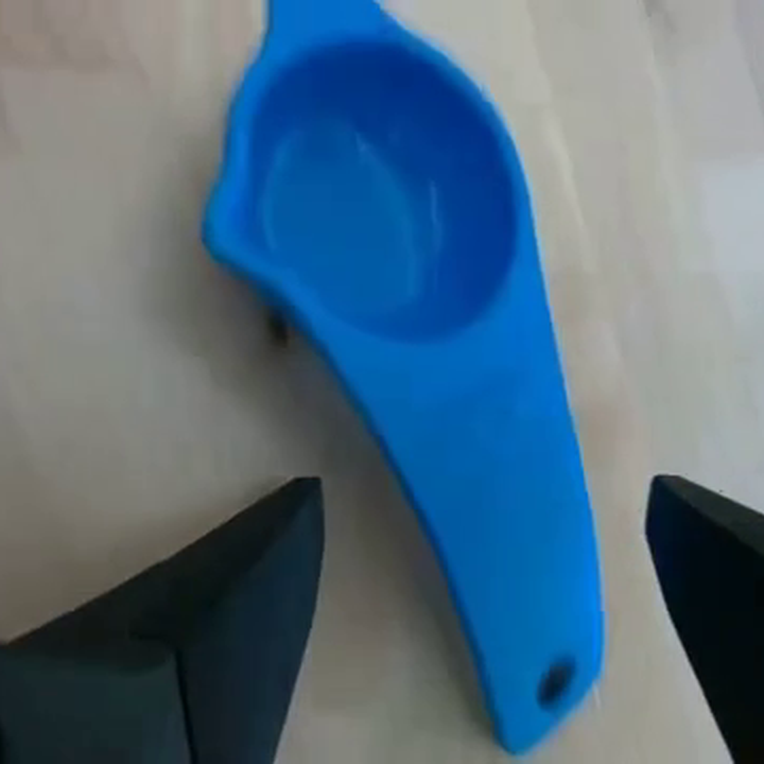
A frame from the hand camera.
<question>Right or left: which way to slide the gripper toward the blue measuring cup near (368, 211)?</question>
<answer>The answer is left.</answer>
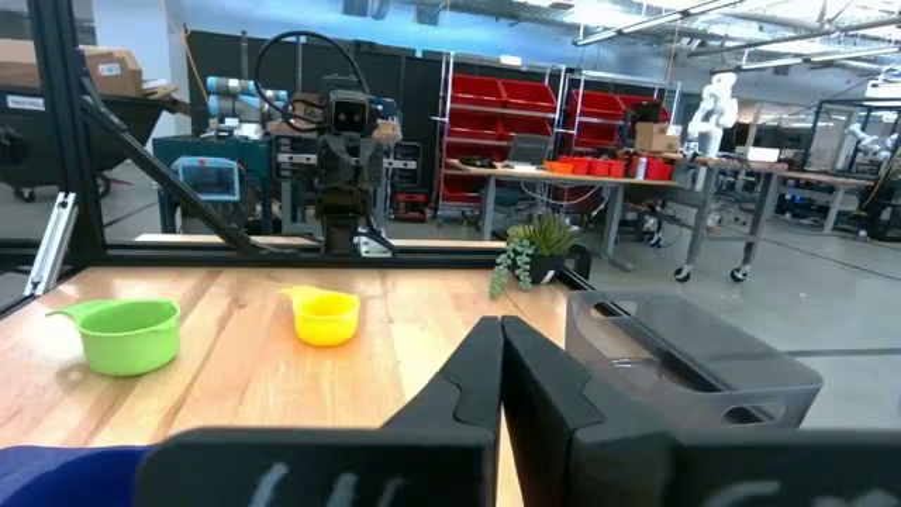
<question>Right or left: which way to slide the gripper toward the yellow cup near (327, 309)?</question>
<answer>The answer is left.</answer>
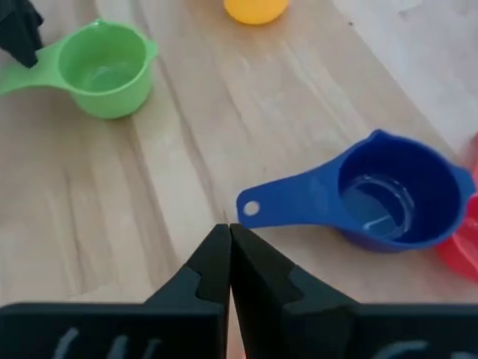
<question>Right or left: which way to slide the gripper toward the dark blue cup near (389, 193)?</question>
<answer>The answer is right.</answer>
